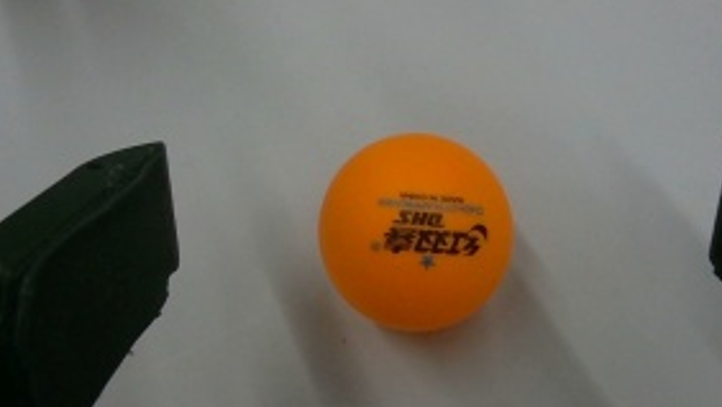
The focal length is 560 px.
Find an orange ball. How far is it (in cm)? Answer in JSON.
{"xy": [418, 223], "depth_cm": 9.6}
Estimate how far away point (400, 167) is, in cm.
10.3
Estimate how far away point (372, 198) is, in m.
0.100
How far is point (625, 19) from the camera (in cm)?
18.0
